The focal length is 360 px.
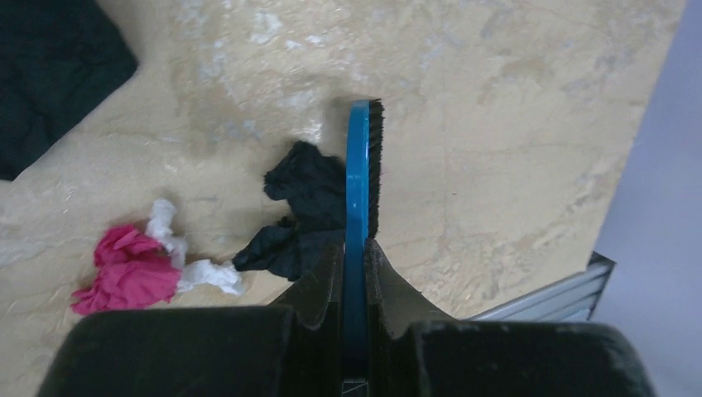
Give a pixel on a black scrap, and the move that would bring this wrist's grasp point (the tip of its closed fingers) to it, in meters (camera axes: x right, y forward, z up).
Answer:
[306, 182], offset (-0.027, 0.059, 0.038)

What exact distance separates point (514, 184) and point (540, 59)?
100 mm

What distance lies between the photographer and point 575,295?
43.9 centimetres

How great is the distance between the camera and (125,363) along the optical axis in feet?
0.10

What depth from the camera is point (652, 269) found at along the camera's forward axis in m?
0.39

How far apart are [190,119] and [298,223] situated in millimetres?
83

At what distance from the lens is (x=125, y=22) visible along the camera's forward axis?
15.0cm

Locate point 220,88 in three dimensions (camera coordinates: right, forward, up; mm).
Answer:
(-68, 177, 57)

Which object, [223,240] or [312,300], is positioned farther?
[223,240]

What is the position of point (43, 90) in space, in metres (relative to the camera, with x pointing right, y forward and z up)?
(-0.128, 0.145, 0.046)

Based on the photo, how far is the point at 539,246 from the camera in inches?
14.32

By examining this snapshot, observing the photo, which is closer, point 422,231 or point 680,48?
point 422,231

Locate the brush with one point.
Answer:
(358,165)

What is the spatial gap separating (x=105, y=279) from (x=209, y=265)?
5.2 centimetres

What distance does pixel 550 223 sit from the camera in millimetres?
354

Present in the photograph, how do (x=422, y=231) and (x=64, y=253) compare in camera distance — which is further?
(x=422, y=231)

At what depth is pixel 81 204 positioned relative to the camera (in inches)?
6.84

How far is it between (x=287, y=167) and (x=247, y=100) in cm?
4.1

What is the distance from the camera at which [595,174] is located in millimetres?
349
